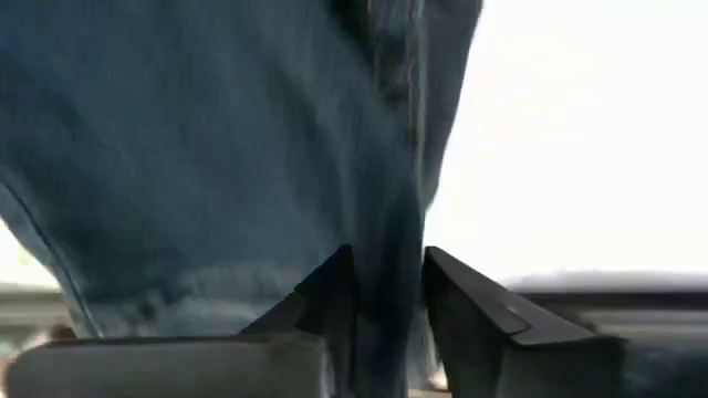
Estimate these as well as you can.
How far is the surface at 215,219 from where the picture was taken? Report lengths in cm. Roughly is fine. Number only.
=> 17
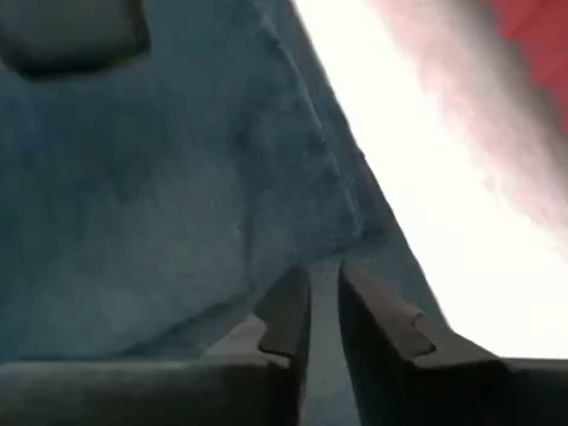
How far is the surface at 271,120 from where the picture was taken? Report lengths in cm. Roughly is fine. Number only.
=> 20
